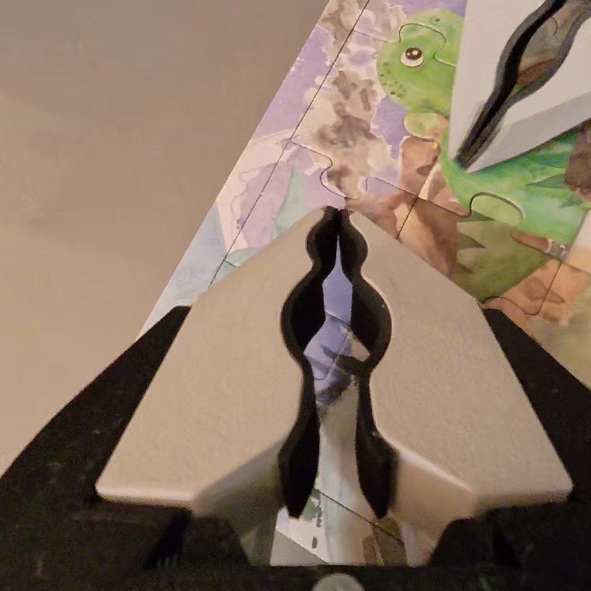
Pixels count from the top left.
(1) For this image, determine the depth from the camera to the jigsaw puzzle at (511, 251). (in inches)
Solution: The depth is 5.6 inches.
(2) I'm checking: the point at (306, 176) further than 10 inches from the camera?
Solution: No.
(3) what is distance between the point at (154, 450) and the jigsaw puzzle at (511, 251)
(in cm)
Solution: 11.4 centimeters
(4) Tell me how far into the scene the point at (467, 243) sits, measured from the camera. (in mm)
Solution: Somewhere near 146 millimeters.
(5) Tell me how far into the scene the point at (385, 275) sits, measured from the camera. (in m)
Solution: About 0.105 meters.
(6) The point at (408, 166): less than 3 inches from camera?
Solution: No.
